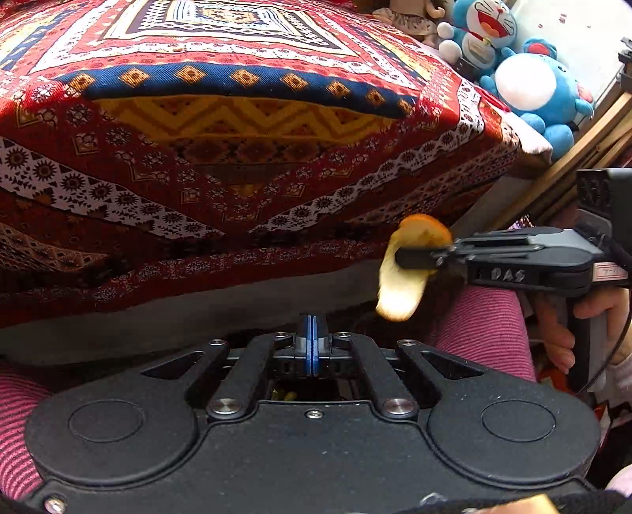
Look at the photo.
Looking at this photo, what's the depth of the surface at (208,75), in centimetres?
13.4
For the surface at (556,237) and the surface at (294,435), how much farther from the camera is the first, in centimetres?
10.8
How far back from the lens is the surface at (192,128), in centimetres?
15.1
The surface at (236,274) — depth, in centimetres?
32.6
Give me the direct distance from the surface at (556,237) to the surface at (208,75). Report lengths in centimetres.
24.9
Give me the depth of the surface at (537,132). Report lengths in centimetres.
37.3
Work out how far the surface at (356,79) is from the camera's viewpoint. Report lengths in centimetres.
18.1
